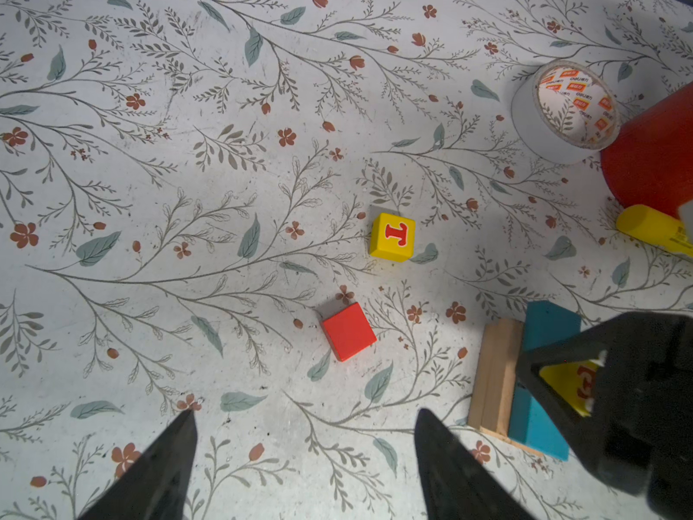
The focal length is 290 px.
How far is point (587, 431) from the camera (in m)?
0.13
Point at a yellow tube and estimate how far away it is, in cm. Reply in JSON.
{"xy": [643, 222], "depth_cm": 25.6}
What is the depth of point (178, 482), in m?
0.08
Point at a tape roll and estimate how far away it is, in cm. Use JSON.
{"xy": [565, 118], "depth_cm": 30.0}
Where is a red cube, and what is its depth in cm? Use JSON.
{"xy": [349, 333], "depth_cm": 21.0}
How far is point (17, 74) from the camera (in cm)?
23.7
